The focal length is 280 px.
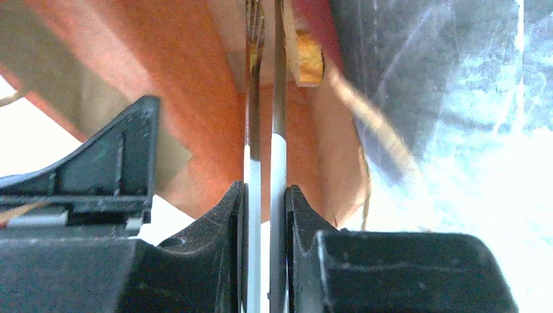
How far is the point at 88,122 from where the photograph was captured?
204 mm

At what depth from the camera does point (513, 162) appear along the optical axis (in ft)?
0.415

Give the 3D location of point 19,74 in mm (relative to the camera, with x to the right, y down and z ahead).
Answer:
(-160, -50, 171)

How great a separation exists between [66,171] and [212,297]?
0.613 ft

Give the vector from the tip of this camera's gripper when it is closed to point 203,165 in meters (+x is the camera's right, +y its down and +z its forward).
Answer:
(-0.064, -0.010, 0.102)

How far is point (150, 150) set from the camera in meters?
0.218

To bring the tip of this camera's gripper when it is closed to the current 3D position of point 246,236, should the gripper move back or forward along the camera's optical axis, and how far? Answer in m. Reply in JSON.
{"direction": "back", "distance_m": 0.034}

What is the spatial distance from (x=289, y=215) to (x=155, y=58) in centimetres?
19.4

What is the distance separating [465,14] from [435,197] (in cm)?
12.1

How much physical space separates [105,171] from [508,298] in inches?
9.10

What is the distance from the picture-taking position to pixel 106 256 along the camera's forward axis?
3.3cm

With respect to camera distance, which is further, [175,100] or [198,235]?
[175,100]

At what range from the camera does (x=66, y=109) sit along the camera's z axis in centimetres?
19.4

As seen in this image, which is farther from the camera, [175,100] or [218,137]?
[218,137]

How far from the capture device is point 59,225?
0.584 ft

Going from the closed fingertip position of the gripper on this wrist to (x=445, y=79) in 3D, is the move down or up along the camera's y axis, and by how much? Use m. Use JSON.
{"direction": "up", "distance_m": 0.059}

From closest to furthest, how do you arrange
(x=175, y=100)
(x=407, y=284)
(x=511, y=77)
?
1. (x=407, y=284)
2. (x=511, y=77)
3. (x=175, y=100)

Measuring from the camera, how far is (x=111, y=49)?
0.209m

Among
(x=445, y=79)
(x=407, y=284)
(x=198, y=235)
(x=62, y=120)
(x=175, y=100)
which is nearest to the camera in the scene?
(x=407, y=284)

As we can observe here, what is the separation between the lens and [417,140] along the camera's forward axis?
0.198m

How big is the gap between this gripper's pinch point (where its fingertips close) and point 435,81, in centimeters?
11.1

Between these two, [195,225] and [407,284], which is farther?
[195,225]

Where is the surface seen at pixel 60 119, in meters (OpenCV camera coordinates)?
(-0.151, -0.024, 0.190)

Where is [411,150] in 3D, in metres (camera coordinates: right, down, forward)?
(0.096, -0.004, 0.209)

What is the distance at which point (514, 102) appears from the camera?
0.117 metres

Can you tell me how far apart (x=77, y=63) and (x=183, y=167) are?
106 millimetres

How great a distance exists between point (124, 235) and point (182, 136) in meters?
0.088
